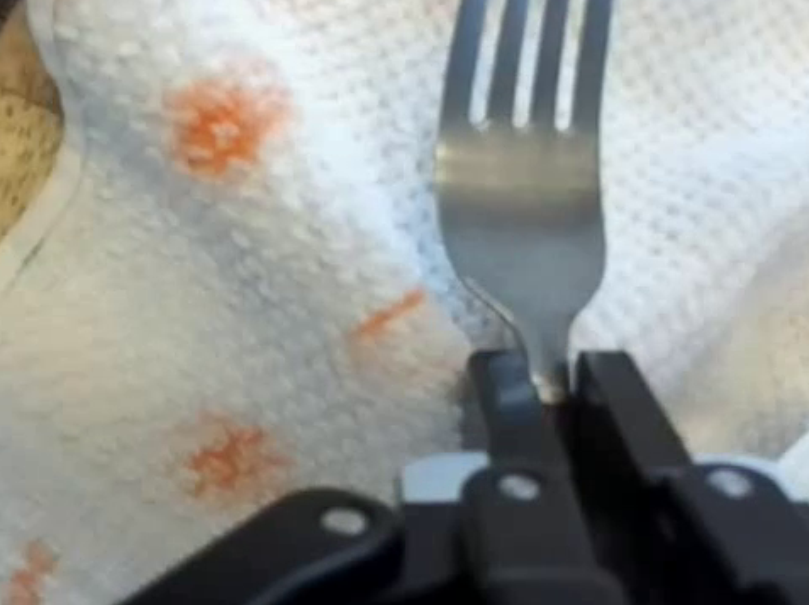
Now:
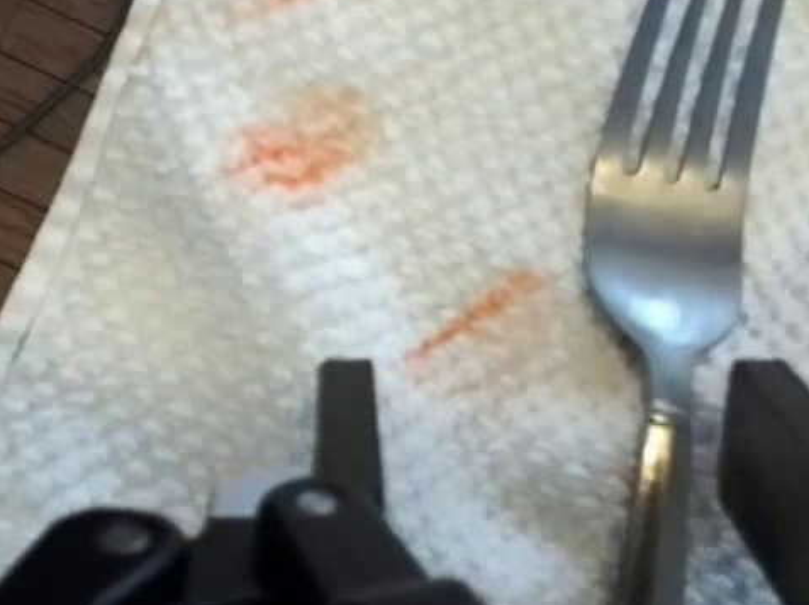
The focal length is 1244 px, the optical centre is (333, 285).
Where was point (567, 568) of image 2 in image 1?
hidden
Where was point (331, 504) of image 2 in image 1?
on the gripper
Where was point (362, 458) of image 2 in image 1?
on the gripper
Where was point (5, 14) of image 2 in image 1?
out of view
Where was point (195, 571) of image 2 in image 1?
on the gripper
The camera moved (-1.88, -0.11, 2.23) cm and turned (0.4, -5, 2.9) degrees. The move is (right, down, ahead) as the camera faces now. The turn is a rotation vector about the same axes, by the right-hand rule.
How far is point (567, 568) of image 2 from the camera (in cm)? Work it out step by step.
Same point in image 1: hidden, so can't triangulate
Estimated depth ~ 19.1 cm
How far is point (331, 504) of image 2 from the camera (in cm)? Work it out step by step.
Same point in image 1: it moves with the camera, so can't triangulate
Estimated depth ~ 12.4 cm
